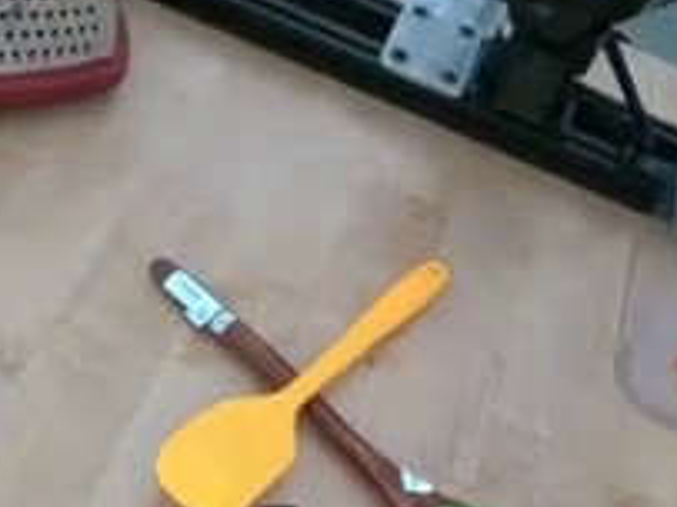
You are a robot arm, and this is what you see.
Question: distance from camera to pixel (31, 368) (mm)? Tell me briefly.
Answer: About 432mm.

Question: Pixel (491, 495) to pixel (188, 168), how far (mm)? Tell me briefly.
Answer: Best guess: 217mm.

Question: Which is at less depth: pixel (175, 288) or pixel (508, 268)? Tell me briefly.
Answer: It looks like pixel (175, 288) is nearer.

